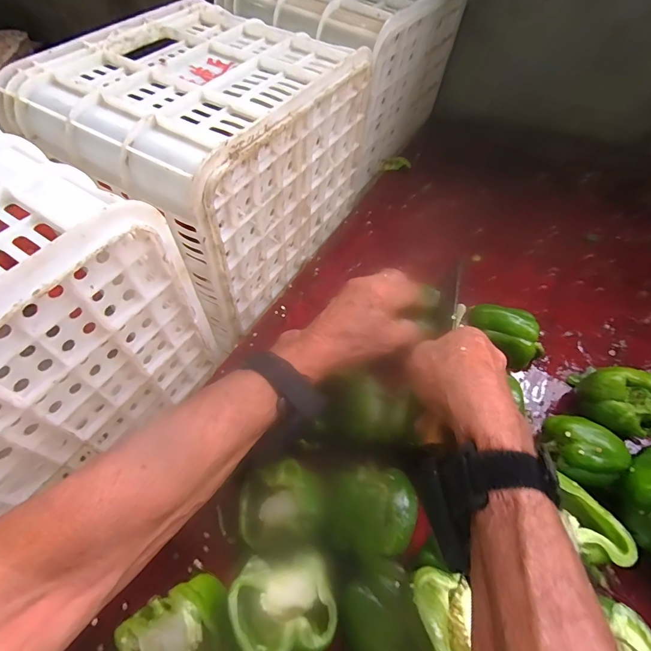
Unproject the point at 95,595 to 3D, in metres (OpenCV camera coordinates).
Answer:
(-0.123, 0.143, 0.201)

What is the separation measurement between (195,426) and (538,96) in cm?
83.3

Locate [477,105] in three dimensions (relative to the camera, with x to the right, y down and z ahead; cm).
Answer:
(30.8, -45.0, 74.7)

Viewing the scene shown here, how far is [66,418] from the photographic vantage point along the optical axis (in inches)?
12.15

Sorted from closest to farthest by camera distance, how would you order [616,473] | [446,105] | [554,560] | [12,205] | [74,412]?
1. [554,560]
2. [12,205]
3. [74,412]
4. [616,473]
5. [446,105]

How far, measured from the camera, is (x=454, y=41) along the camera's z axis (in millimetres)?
698

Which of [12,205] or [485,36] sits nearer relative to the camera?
[12,205]

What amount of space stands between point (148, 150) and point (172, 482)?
11.64 inches

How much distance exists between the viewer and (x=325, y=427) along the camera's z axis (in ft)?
1.252

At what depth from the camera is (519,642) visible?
168 mm

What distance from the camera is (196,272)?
16.75 inches

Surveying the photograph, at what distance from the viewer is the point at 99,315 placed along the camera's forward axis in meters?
0.292

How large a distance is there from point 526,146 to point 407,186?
24.3 cm

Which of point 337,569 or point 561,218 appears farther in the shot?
point 561,218

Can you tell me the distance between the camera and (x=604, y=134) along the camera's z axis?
68.9 centimetres

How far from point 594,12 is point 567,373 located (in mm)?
601

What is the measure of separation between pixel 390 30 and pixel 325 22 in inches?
3.63

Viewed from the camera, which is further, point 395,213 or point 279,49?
point 395,213

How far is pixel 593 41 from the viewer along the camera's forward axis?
61.9 centimetres

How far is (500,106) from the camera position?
0.731 meters

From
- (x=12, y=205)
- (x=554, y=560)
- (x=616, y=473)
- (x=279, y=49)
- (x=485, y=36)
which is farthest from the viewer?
(x=485, y=36)

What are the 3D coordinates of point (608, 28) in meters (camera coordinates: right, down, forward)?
(0.461, -0.486, 0.600)

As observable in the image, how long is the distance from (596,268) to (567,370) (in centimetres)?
18.8
